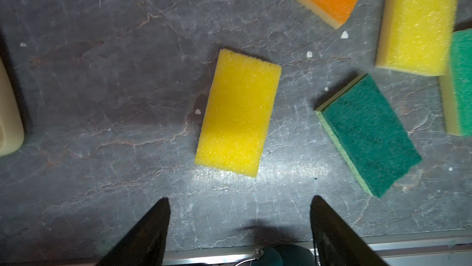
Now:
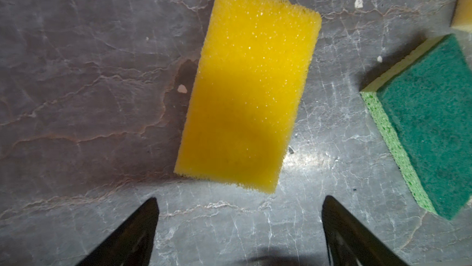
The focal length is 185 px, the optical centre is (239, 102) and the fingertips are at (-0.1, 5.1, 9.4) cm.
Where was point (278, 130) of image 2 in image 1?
[257, 136]
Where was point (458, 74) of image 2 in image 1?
[374, 99]
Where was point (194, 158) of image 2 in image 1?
[206, 154]
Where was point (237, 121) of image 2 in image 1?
[231, 132]
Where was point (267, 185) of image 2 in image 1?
[252, 173]
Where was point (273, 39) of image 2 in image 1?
[252, 82]
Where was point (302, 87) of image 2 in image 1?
[271, 110]
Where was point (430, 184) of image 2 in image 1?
[362, 172]
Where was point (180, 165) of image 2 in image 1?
[196, 161]
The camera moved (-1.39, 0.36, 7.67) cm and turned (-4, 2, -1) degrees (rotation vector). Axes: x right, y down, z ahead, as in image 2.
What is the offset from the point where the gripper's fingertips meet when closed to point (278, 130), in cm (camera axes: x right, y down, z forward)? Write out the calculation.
In image 1: (257, 136)
Lens distortion: small
Without the rotation = (257, 136) rotated by (4, -2, 1) degrees = (250, 123)
Parallax in x = 250 − 278 = -28 px
Pixels from centre = 250 − 239 = 11 px
Depth = (focal length × move right − pixels from centre × move ahead) / parallax = (185 × (-1.39) − 11 × 7.67) / (-28) = (-257.15 − 84.37) / (-28) = -341.52 / (-28) = 12.2 cm
Right of the camera ≈ 2.5 cm
Down from the camera ≈ 1.7 cm
From the fingertips = (right, down, depth) − fingertips = (2.5, 1.7, 12.2) − (-0.1, 5.1, 9.4) = (2.6, -3.4, 2.8) cm
Between the fingers? no
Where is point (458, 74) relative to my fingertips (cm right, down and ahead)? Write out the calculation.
In image 1: (374, 99)
Lens distortion: small
Without the rotation = (374, 99) rotated by (4, -2, 1) degrees = (365, 89)
Parallax in x = 365 − 458 = -93 px
Pixels from centre = 365 − 239 = 126 px
Depth = (focal length × move right − pixels from centre × move ahead) / parallax = (185 × (-1.39) − 126 × 7.67) / (-93) = (-257.15 − 966.42) / (-93) = -1223.57 / (-93) = 13.2 cm
Right of the camera ≈ 15.7 cm
Down from the camera ≈ -1.8 cm
From the fingertips = (right, down, depth) − fingertips = (15.7, -1.8, 13.2) − (-0.1, 5.1, 9.4) = (15.8, -6.9, 3.8) cm
Between the fingers? no
